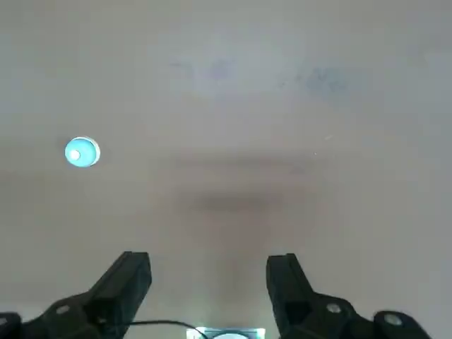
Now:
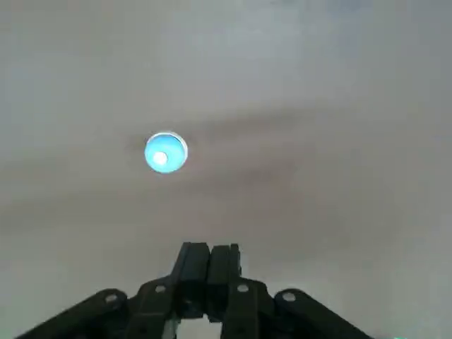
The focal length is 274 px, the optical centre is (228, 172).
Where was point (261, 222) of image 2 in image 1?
[149, 217]
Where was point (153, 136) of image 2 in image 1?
[74, 138]
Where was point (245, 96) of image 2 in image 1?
[145, 122]
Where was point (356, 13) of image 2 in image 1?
[223, 81]
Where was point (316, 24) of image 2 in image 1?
[196, 83]
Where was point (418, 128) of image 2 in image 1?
[264, 165]
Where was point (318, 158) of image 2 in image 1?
[193, 175]
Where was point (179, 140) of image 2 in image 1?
[94, 146]
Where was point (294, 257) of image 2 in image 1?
[172, 249]
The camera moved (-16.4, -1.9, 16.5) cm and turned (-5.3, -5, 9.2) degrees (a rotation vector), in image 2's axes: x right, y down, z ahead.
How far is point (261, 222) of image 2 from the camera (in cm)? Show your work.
In image 1: (149, 217)
Lens distortion: small
Without the rotation = (149, 217) rotated by (5.3, 5, -9.2) degrees = (181, 200)
Disparity in x = 181 - 261 = -80 px
Pixels from centre = 181 - 228 = -47 px
Depth = (focal length × move right - pixels from centre × move ahead) / disparity = (274 × (-16.4) - (-47) × 16.5) / (-80) = (-4493.6 - (-775.5)) / (-80) = -3718.1 / (-80) = 46.5 cm
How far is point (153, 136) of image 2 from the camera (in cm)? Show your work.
In image 1: (74, 138)
Lens distortion: small
Without the rotation = (74, 138) rotated by (5.3, 5, -9.2) degrees = (97, 137)
Disparity in x = 97 - 153 = -56 px
Pixels from centre = 97 - 228 = -131 px
Depth = (focal length × move right - pixels from centre × move ahead) / disparity = (274 × (-16.4) - (-131) × 16.5) / (-56) = (-4493.6 - (-2161.5)) / (-56) = -2332.1 / (-56) = 41.6 cm
